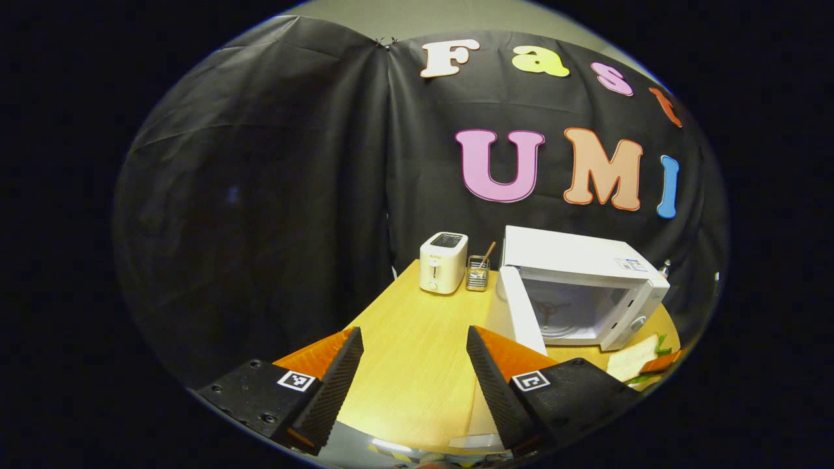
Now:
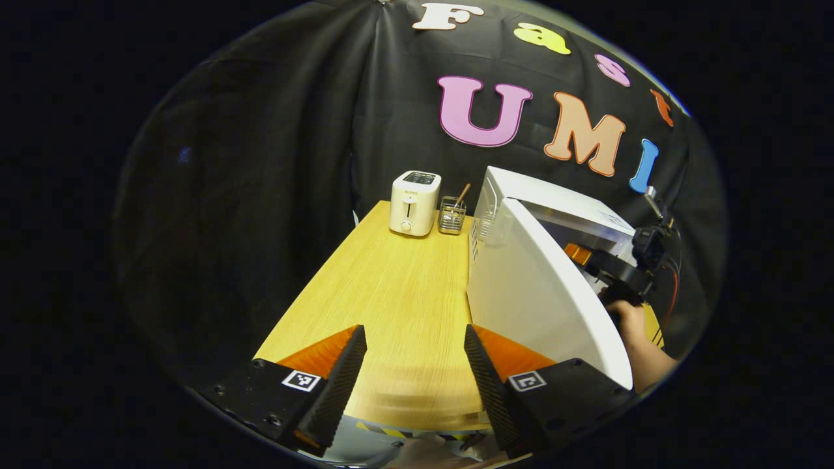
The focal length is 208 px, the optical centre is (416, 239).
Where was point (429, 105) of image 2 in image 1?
[451, 163]
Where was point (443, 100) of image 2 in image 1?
[463, 158]
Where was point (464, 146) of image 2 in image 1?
[489, 203]
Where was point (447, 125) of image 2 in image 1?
[470, 184]
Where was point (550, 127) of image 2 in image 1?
[567, 170]
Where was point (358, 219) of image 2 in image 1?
[396, 274]
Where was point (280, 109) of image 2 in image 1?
[316, 179]
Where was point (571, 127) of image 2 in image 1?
[588, 166]
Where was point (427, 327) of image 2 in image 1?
[438, 374]
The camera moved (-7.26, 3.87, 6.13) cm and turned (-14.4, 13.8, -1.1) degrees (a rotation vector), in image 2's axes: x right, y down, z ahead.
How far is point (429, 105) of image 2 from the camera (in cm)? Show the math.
In image 1: (451, 163)
Lens distortion: too large to triangulate
Depth ~ 59.8 cm
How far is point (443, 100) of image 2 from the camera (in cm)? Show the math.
In image 1: (463, 158)
Lens distortion: too large to triangulate
Depth ~ 57.6 cm
